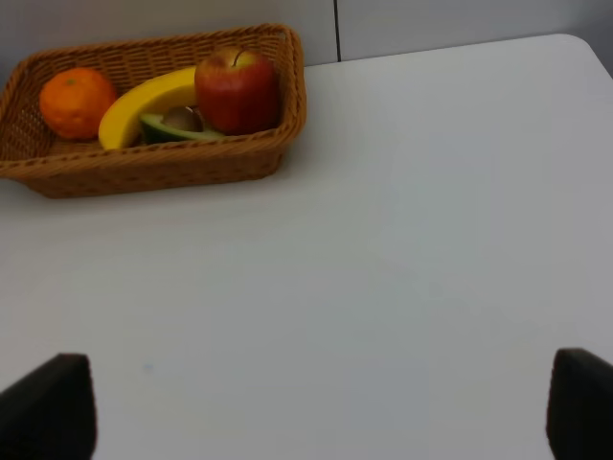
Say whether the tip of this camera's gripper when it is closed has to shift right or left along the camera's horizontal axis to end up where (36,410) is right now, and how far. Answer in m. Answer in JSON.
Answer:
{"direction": "left", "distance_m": 0.047}

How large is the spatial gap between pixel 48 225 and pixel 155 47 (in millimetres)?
216

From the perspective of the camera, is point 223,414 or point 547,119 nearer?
point 223,414

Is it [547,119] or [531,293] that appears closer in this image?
[531,293]

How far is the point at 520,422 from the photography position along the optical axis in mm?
371

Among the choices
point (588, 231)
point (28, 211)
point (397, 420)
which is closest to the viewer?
point (397, 420)

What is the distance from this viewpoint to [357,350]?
0.416m

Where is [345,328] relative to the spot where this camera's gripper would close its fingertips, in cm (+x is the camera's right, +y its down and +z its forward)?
(2.5, 3.9, 30.9)

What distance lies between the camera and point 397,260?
1.530ft

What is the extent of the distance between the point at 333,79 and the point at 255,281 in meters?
0.284

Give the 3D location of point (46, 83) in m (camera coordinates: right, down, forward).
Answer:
(-0.273, -0.158, 0.614)

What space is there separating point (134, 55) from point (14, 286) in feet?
0.882

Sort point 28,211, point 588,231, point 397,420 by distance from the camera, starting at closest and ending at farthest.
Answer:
point 397,420 → point 588,231 → point 28,211

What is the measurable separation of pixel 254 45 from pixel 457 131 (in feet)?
0.751

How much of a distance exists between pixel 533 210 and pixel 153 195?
0.340 m

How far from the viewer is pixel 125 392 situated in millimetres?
413

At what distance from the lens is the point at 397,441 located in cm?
37.1

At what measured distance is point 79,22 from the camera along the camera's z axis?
606mm

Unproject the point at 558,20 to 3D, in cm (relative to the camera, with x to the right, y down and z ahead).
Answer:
(28.0, -23.6, 64.4)

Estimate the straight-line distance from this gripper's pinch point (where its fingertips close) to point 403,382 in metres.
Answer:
0.292

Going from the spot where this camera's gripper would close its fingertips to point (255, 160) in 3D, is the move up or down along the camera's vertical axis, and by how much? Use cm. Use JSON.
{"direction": "up", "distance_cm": 9.6}

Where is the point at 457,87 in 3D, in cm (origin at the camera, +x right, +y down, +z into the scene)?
(15.9, -15.3, 60.9)

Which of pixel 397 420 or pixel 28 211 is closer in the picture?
pixel 397 420

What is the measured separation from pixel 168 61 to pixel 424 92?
10.75 inches

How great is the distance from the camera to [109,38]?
62.2 cm

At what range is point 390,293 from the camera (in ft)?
1.461

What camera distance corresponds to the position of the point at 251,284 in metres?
0.465
